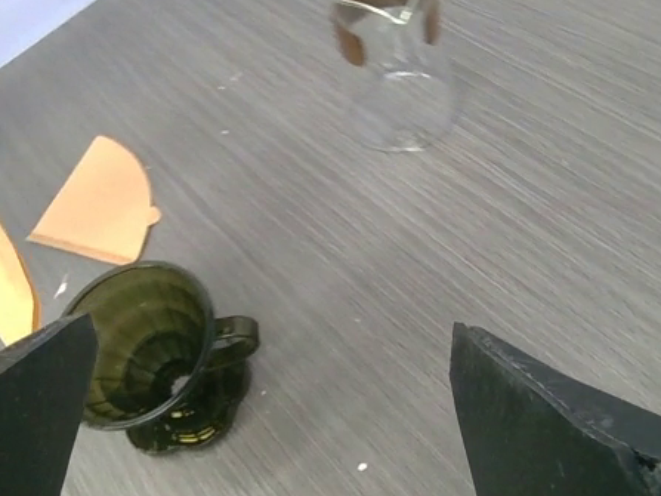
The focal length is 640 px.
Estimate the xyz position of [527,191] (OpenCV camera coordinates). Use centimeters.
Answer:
(13.6, -3.9, 45.8)

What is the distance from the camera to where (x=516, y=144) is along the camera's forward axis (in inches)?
18.98

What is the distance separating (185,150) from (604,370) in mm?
366

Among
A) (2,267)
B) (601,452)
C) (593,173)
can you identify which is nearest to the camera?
(601,452)

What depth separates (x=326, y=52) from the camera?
0.577 meters

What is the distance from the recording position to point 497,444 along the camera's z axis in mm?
118

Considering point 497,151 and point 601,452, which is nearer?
point 601,452

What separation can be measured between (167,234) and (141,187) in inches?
2.38

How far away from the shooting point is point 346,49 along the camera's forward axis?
0.442 m

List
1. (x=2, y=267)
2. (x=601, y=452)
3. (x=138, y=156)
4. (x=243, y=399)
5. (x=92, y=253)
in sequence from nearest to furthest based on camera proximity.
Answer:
(x=601, y=452) → (x=2, y=267) → (x=243, y=399) → (x=92, y=253) → (x=138, y=156)

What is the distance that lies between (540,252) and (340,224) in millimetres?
139

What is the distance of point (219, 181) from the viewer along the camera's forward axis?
523 millimetres

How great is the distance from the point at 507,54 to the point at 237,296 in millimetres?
293

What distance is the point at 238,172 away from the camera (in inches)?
20.58

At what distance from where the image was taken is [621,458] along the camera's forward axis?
7.7cm

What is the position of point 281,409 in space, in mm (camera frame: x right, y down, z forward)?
(-32, 104, 409)

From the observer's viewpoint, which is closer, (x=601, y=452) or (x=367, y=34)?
(x=601, y=452)

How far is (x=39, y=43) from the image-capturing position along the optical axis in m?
0.686

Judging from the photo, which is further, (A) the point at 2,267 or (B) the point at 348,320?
(B) the point at 348,320

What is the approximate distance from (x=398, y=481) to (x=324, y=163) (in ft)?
0.816

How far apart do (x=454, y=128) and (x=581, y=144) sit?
3.59 inches

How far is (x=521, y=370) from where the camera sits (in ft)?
0.364

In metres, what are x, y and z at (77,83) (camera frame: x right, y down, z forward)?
(-0.257, -0.167, 0.633)
